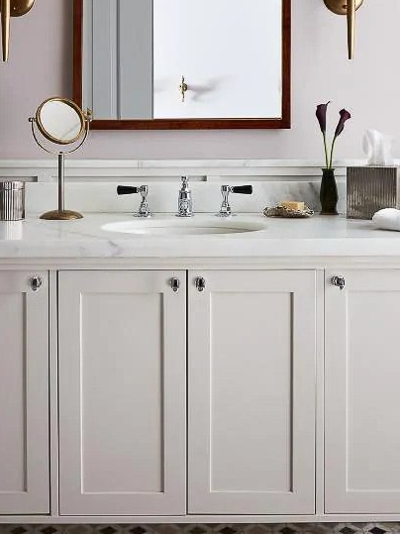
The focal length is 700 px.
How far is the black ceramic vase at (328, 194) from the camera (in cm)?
207.4
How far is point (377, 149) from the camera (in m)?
1.980
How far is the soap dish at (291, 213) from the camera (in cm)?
200.2
